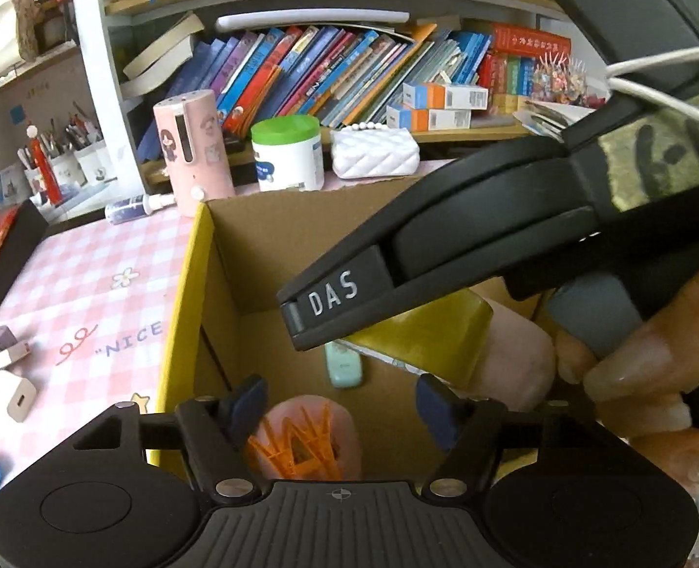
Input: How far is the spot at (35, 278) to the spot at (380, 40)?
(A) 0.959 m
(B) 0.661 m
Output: (B) 0.661 m
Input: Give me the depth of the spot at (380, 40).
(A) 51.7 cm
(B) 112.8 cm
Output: (A) 51.7 cm
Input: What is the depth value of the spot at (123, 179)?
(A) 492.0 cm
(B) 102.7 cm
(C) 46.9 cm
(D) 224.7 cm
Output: (C) 46.9 cm
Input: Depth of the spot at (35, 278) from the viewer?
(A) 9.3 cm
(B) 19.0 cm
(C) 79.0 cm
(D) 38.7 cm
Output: (D) 38.7 cm
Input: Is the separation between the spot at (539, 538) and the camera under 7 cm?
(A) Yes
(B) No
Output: (A) Yes
